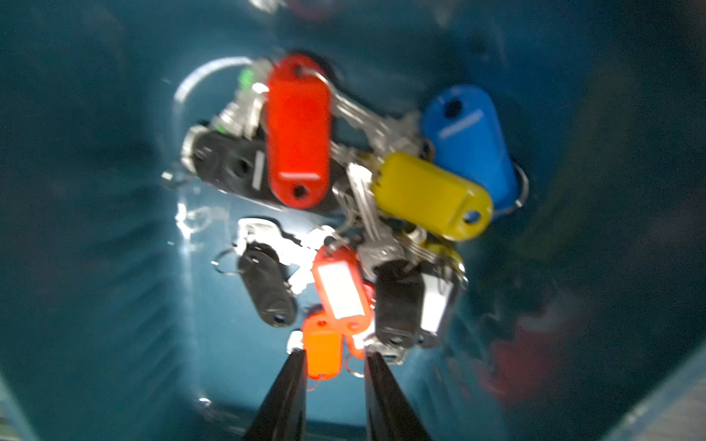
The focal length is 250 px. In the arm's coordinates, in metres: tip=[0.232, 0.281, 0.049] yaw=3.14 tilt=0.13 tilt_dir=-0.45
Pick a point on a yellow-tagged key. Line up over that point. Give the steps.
Yellow-tagged key: pixel (420, 193)
Where the gripper would land: (349, 321)
Error right in the image ≈ 0.025 m
Error up in the image ≈ 0.058 m
Image right, in the arm's axes = (cos(yaw), sin(yaw)) = (cos(3.14), sin(3.14)) = (-1.000, 0.002)
Image up, in the arm's axes = (-sin(yaw), cos(yaw)) = (-0.002, -1.000)
Move = error right × image right + error up × image up = 0.025 × (-1.000, 0.002) + 0.058 × (-0.002, -1.000) = (-0.025, -0.058) m
Goal = tip + move = (0.232, 0.281) + (-0.025, -0.058) = (0.207, 0.223) m
Distance to move = √((-0.025)² + (-0.058)²) = 0.063 m
Lined up before moving (within 0.02 m)? 0.063 ≥ 0.02, so no
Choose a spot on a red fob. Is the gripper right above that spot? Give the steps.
Red fob: pixel (298, 115)
Where the gripper would land: (349, 321)
Error right in the image ≈ -0.017 m
Error up in the image ≈ 0.082 m
Image right, in the arm's axes = (cos(yaw), sin(yaw)) = (cos(3.14), sin(3.14)) = (-1.000, 0.002)
Image up, in the arm's axes = (-sin(yaw), cos(yaw)) = (-0.002, -1.000)
Move = error right × image right + error up × image up = -0.017 × (-1.000, 0.002) + 0.082 × (-0.002, -1.000) = (0.017, -0.082) m
Goal = tip + move = (0.232, 0.281) + (0.017, -0.082) = (0.249, 0.199) m
Distance to move = √(0.017² + (-0.082)²) = 0.084 m
Lined up (within 0.02 m)? 0.084 ≥ 0.02, so no
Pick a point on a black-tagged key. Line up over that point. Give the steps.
Black-tagged key: pixel (261, 271)
Where the gripper would land: (349, 321)
Error right in the image ≈ -0.041 m
Error up in the image ≈ 0.019 m
Image right, in the arm's axes = (cos(yaw), sin(yaw)) = (cos(3.14), sin(3.14)) = (-1.000, 0.002)
Image up, in the arm's axes = (-sin(yaw), cos(yaw)) = (-0.002, -1.000)
Move = error right × image right + error up × image up = -0.041 × (-1.000, 0.002) + 0.019 × (-0.002, -1.000) = (0.041, -0.019) m
Goal = tip + move = (0.232, 0.281) + (0.041, -0.019) = (0.273, 0.262) m
Distance to move = √(0.041² + (-0.019)²) = 0.045 m
Lined up before moving (within 0.02 m)? 0.045 ≥ 0.02, so no
